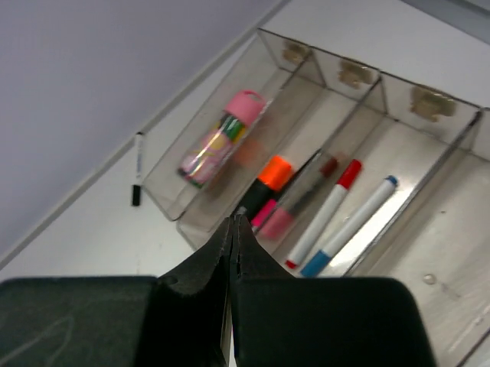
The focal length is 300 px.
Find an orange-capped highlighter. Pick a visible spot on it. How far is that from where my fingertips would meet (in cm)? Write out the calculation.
Where the fingertips would meet: pixel (235, 224), depth ≈ 14.9 cm
Orange-capped highlighter: pixel (276, 173), depth ≈ 32.1 cm
Forward = object depth − fingertip depth = 32.1 − 14.9 = 17.2 cm
Right of the fingertips ≈ 3.7 cm
Down from the fingertips ≈ -3.2 cm
Total distance = √(forward² + right² + down²) = √(17.2² + 3.7² + (-3.2)²) = 17.9 cm
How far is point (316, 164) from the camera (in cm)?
29.8
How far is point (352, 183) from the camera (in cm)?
28.9
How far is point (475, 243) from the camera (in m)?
0.23
